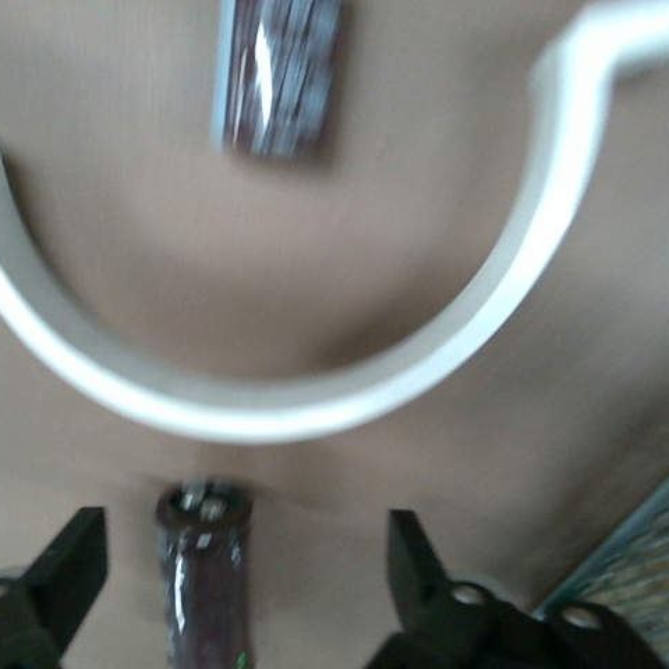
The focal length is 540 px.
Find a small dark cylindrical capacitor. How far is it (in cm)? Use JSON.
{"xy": [202, 516], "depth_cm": 15.7}
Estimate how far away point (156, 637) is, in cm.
19.4
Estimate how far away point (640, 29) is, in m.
0.112
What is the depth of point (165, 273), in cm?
16.0
